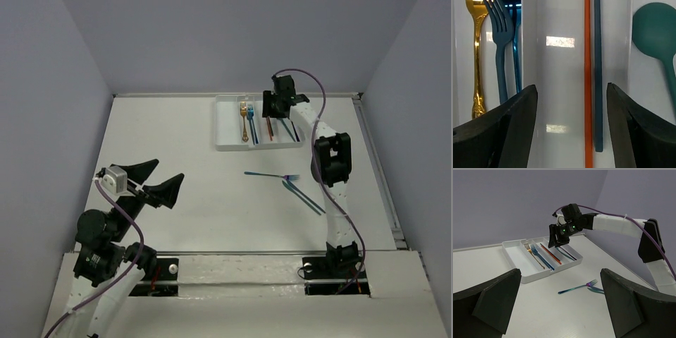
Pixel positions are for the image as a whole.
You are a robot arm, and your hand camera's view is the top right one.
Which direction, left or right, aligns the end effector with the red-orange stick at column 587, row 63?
right
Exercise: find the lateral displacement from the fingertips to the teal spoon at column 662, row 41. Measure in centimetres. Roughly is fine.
right by 7 cm
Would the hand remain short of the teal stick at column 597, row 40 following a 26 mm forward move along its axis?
yes
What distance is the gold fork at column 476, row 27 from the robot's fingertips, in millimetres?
approximately 109 mm
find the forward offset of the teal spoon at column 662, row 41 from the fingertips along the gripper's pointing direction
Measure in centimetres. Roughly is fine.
approximately 4 cm
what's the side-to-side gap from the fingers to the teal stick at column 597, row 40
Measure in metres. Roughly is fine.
right by 0.02 m
